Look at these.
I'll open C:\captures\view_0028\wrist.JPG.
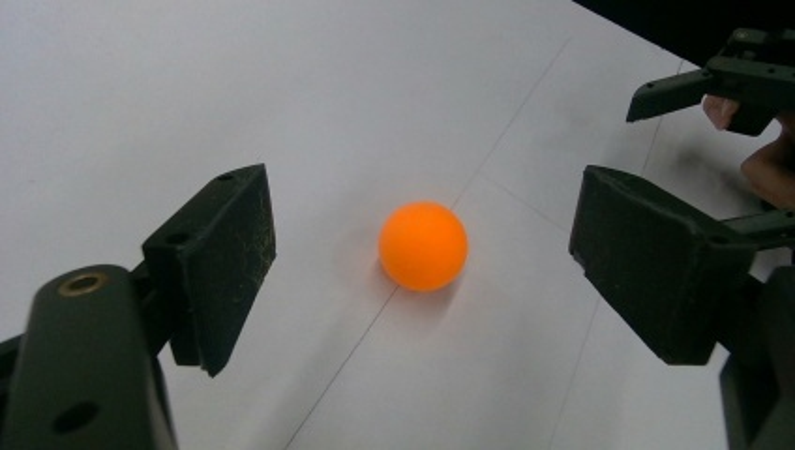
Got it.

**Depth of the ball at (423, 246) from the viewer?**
16.7 cm

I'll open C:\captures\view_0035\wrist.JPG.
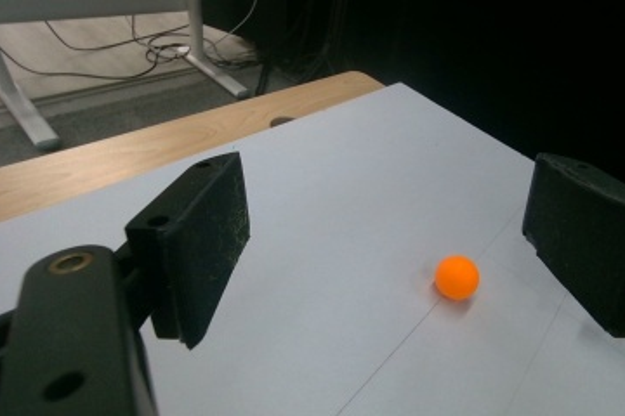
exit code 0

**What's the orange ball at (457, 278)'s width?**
3.9 cm

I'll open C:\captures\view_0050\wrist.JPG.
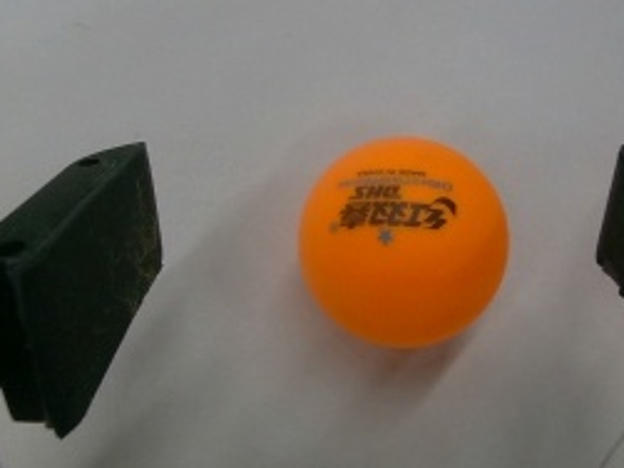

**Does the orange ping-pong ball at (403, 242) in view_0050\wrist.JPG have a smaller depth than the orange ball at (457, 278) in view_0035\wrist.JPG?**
yes

